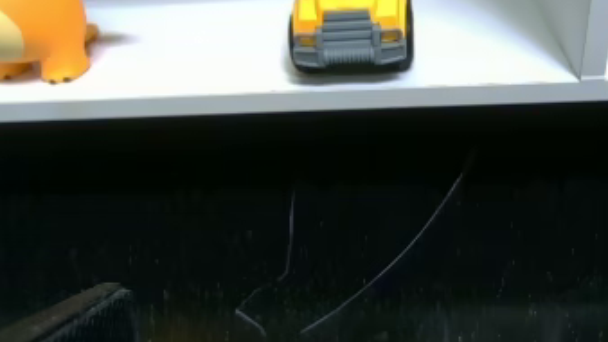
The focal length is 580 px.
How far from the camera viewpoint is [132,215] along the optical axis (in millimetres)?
391

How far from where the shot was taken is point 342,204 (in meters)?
0.369

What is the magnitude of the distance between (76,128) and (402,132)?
0.863 feet

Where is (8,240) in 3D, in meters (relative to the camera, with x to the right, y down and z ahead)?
(-0.181, 0.042, 0.389)

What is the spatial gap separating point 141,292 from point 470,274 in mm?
178

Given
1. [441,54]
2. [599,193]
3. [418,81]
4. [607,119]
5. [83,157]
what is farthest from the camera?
[83,157]

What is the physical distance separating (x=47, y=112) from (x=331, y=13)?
0.533 ft

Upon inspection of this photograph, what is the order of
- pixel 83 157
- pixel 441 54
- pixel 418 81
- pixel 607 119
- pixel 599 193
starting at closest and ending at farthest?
pixel 418 81, pixel 441 54, pixel 599 193, pixel 607 119, pixel 83 157

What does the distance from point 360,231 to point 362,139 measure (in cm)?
10.1

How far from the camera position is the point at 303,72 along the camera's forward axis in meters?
0.307

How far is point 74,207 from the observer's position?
0.406 m

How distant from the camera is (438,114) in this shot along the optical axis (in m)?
0.442

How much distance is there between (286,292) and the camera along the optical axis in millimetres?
315

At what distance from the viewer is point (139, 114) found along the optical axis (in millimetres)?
320

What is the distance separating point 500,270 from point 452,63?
114mm

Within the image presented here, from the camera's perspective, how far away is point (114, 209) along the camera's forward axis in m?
0.400

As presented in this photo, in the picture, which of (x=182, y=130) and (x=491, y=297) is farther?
(x=182, y=130)

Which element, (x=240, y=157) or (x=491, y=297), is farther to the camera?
(x=240, y=157)

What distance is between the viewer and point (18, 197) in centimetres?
42.5

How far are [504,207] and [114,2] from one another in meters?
0.314

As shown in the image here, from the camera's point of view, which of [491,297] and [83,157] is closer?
[491,297]

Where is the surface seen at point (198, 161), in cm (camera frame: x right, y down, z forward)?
(-7.3, -0.7, 43.3)

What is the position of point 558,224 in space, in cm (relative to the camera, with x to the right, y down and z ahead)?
(14.9, 3.1, 32.5)
